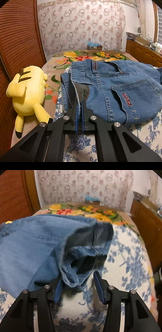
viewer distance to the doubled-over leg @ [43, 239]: 162 millimeters
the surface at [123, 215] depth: 916 millimeters
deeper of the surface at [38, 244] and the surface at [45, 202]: the surface at [45, 202]
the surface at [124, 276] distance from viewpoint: 127 millimeters
